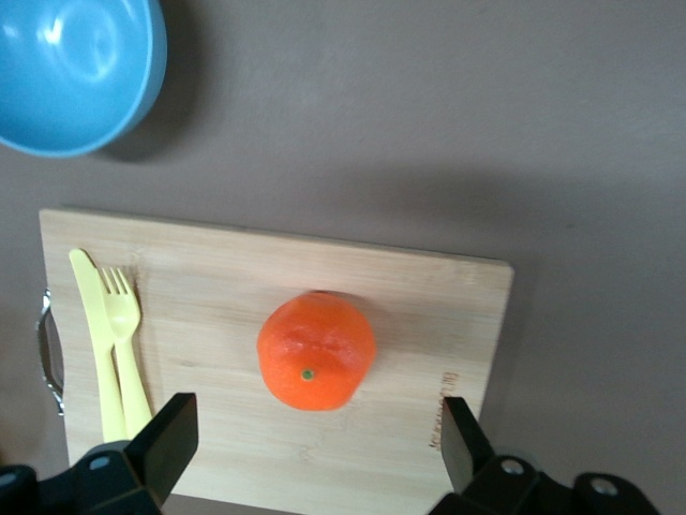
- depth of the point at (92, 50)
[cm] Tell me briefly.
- It's 25.6 cm away.
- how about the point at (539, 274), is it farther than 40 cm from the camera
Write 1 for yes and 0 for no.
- 0
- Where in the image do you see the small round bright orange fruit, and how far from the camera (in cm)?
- (317, 351), 24.4 cm
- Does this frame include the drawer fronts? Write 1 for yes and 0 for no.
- 0
